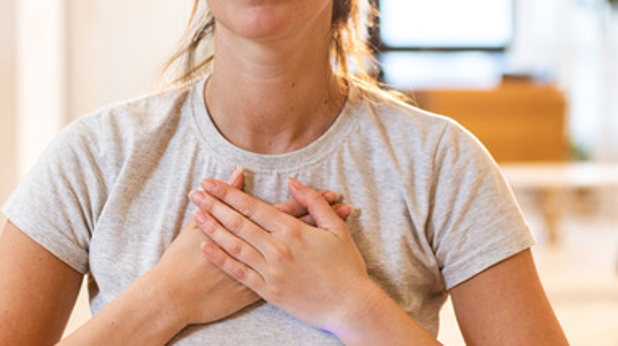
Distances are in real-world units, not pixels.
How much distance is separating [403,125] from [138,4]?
6055 millimetres

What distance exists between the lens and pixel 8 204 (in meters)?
0.96

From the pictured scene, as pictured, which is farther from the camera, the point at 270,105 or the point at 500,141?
the point at 500,141

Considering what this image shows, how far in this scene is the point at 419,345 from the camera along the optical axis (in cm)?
90

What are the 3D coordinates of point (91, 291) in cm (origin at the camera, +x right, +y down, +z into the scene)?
(-21, 11, 103)

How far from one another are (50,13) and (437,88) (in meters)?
2.31

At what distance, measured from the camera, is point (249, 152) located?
971 millimetres

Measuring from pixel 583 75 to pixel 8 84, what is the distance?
4081 mm

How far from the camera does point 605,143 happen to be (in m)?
6.84

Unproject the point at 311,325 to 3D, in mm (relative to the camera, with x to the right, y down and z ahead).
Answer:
(3, 132, 906)

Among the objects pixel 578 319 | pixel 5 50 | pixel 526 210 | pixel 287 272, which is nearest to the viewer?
pixel 287 272

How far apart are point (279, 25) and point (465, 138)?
0.21 meters

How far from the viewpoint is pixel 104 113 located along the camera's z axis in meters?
1.00

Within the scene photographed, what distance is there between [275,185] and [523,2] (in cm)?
628

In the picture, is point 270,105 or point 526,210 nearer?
point 270,105

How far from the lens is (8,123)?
13.8 ft

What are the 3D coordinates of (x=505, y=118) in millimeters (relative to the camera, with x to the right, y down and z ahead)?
(1073, -294, 5540)

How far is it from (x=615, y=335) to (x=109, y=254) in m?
2.49

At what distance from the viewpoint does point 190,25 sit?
45.6 inches

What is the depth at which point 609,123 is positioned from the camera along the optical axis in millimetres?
6830

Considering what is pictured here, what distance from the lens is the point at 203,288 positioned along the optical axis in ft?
2.94

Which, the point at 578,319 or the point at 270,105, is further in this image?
the point at 578,319

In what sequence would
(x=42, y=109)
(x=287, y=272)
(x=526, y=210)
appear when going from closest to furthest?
(x=287, y=272) → (x=42, y=109) → (x=526, y=210)
